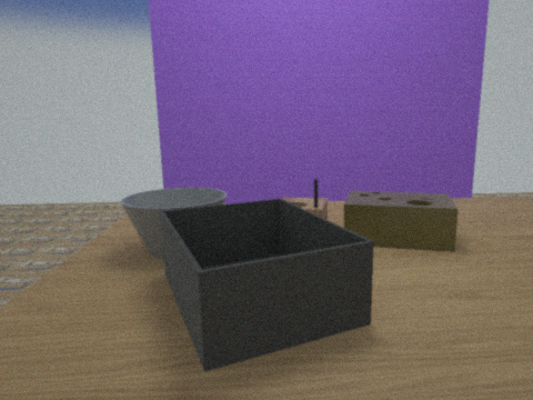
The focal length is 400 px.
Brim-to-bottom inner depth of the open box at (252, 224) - 7.5 cm
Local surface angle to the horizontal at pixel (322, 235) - 90°
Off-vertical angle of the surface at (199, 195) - 19°
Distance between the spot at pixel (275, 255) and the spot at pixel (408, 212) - 19.0 cm
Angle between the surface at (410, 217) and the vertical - 0°
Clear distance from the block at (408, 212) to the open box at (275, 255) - 9.6 cm
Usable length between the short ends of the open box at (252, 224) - 19.5 cm
